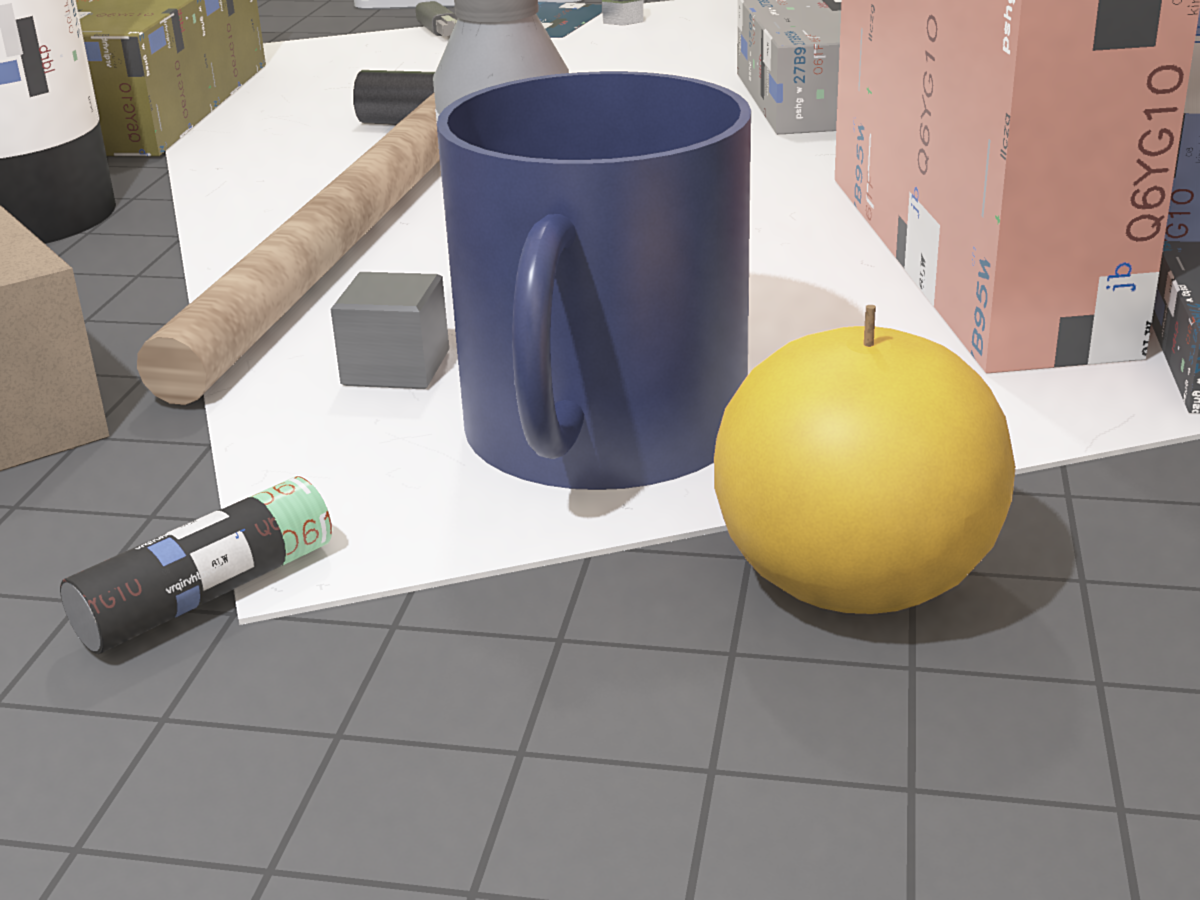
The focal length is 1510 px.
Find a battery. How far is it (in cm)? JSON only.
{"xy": [194, 563], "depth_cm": 39.0}
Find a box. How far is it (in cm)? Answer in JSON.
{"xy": [791, 61], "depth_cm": 72.2}
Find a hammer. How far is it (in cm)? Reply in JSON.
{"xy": [299, 242], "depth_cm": 57.0}
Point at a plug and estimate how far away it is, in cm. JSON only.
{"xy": [436, 18], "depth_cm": 93.2}
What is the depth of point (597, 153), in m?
0.488
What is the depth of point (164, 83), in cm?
74.7
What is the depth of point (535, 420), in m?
0.399
